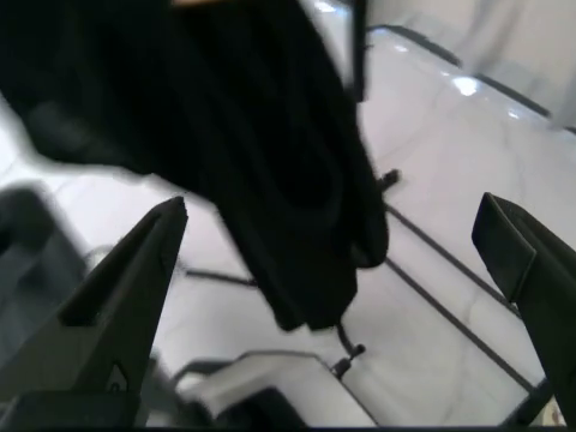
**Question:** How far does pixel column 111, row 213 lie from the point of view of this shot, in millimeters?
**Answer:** Estimated at 1405 millimeters.

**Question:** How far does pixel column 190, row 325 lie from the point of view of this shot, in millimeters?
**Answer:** Estimated at 1140 millimeters.

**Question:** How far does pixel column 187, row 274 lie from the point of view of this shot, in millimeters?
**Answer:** Estimated at 1233 millimeters.

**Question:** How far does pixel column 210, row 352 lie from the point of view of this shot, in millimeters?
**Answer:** Estimated at 1090 millimeters.

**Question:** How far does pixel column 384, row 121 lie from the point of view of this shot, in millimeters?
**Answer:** Estimated at 1509 millimeters.

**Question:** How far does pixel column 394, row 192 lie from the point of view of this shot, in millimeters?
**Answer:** Estimated at 1320 millimeters.

